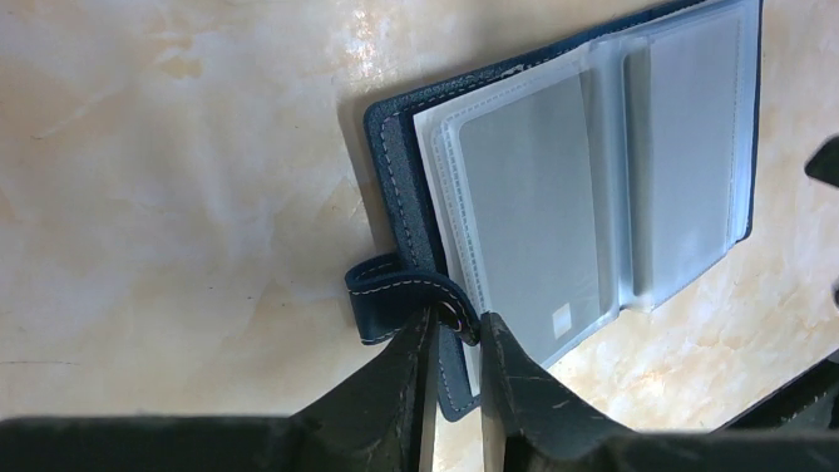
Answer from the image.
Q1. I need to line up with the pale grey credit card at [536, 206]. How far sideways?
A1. right by 0.9 inches

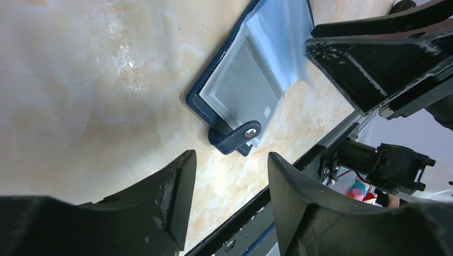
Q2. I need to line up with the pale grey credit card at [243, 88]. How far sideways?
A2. right by 0.4 inches

